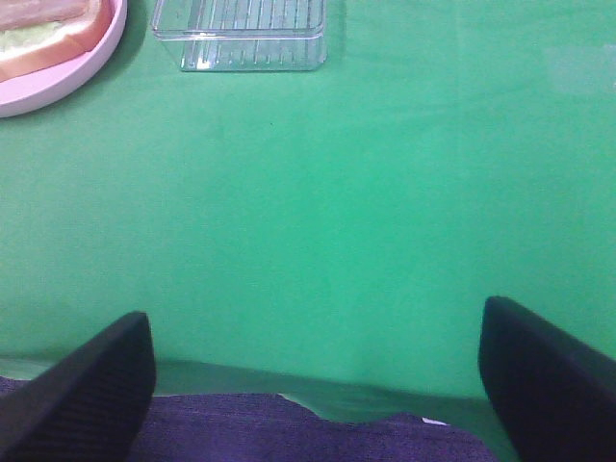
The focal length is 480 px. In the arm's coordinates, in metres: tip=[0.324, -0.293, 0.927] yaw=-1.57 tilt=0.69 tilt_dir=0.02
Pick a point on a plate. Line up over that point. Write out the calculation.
Plate: pixel (24, 93)
Going straight down, the gripper lands at: (303, 361)
Gap right in the picture ≈ -0.211 m
Gap up in the picture ≈ 0.193 m
Picture right, in the arm's axes = (cos(yaw), sin(yaw)) = (cos(-1.57), sin(-1.57)) = (0.001, -1.000)
Picture up, in the arm's axes = (-sin(yaw), cos(yaw)) = (1.000, 0.001)
Move = gap right · picture right + gap up · picture up = -0.211 · (0.001, -1.000) + 0.193 · (1.000, 0.001) = (0.193, 0.211) m
New position = tip + move = (0.324, -0.293) + (0.193, 0.211) = (0.517, -0.082) m
Distance to move = √(0.193² + 0.211²) = 0.286 m
Lined up before moving (within 0.02 m)? 0.286 ≥ 0.02, so no
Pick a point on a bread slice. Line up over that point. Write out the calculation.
Bread slice: pixel (31, 48)
Going straight down, the gripper lands at: (303, 361)
Gap right in the picture ≈ -0.224 m
Gap up in the picture ≈ 0.246 m
Picture right, in the arm's axes = (cos(yaw), sin(yaw)) = (cos(-1.57), sin(-1.57)) = (0.001, -1.000)
Picture up, in the arm's axes = (-sin(yaw), cos(yaw)) = (1.000, 0.001)
Move = gap right · picture right + gap up · picture up = -0.224 · (0.001, -1.000) + 0.246 · (1.000, 0.001) = (0.246, 0.224) m
New position = tip + move = (0.324, -0.293) + (0.246, 0.224) = (0.570, -0.069) m
Distance to move = √(0.246² + 0.224²) = 0.333 m
Lined up before moving (within 0.02 m)? 0.333 ≥ 0.02, so no
